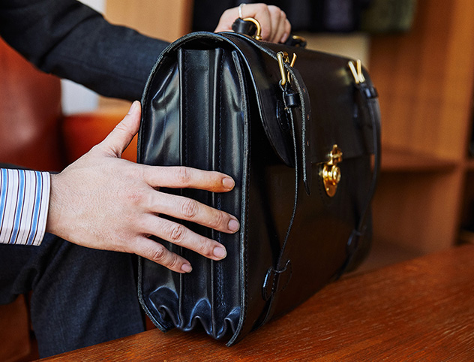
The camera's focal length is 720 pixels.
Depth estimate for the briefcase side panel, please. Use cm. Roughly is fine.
Estimated at 72 centimeters.
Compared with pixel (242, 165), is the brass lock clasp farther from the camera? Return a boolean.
True
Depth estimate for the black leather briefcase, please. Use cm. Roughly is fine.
That's 73 centimeters.
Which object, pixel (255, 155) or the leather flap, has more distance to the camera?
That would be the leather flap.
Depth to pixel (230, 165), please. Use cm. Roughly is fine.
Roughly 71 centimeters from the viewpoint.
